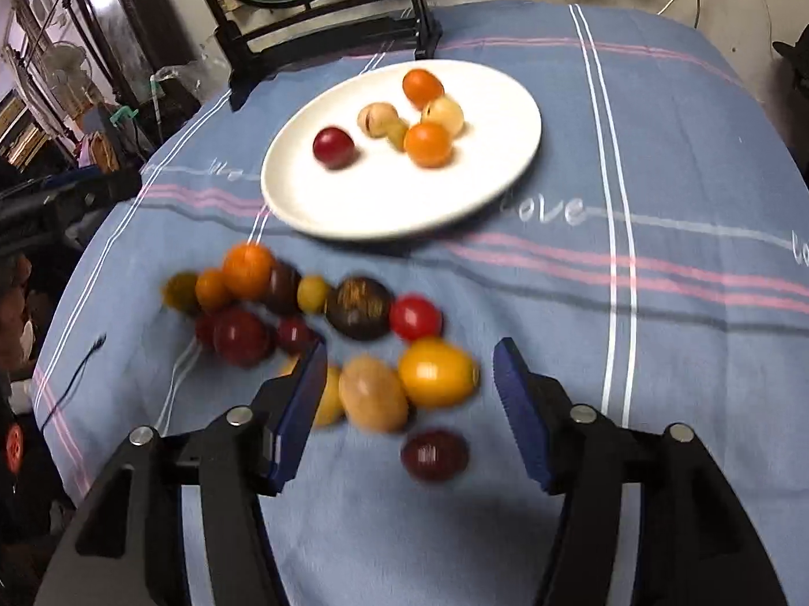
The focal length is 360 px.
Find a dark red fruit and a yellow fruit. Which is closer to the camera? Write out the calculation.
Dark red fruit: at (334, 149), depth: about 29.8 cm
Yellow fruit: at (437, 372), depth: about 16.8 cm
Compare the depths: 16.8 < 29.8
Closer to the camera: yellow fruit
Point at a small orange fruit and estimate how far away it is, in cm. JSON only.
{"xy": [248, 263], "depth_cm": 24.3}
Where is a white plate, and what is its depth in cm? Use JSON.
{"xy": [382, 195], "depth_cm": 28.7}
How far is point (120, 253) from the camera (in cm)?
36.4
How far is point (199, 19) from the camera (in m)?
1.113
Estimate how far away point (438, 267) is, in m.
0.235
